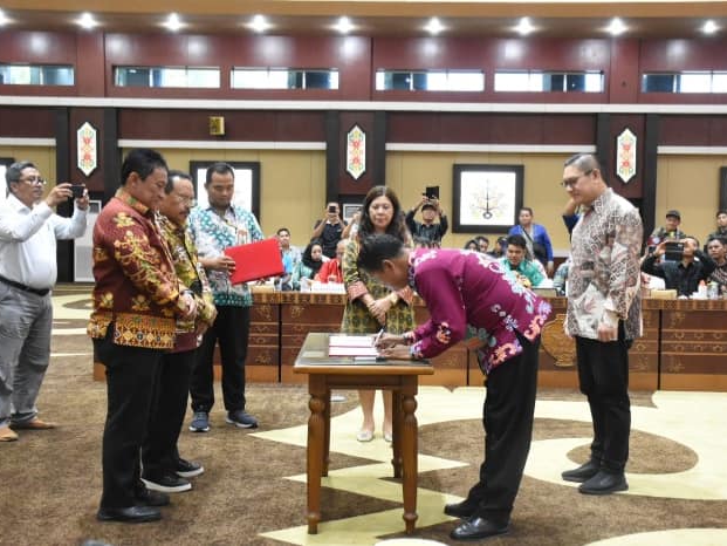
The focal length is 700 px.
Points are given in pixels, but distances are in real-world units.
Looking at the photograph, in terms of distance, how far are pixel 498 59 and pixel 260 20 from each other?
389cm

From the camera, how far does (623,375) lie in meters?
2.99

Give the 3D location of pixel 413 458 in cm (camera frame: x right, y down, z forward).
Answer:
(18, 68, 255)

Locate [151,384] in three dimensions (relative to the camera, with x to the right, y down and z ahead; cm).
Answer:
(-79, 42, 261)

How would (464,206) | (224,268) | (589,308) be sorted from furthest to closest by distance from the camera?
(464,206)
(224,268)
(589,308)

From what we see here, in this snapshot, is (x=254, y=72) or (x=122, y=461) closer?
(x=122, y=461)

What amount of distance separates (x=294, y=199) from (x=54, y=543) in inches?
376

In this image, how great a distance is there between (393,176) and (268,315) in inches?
268

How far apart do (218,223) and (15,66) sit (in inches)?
390

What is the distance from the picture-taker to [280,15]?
1055cm

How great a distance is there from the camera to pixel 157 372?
108 inches

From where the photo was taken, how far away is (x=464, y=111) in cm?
1130

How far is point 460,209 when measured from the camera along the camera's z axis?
451 inches

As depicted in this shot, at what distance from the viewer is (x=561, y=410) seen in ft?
14.8

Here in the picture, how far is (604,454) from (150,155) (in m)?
2.30

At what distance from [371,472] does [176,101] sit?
949 centimetres

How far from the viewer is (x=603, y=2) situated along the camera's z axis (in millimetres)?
9956

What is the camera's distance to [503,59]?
1144cm

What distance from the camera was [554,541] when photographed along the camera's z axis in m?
2.50

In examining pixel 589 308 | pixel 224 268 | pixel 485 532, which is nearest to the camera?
pixel 485 532

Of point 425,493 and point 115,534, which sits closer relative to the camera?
point 115,534

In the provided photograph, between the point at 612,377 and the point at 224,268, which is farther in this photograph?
the point at 224,268

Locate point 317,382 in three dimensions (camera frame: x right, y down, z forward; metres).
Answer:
(-0.16, 0.40, 2.52)
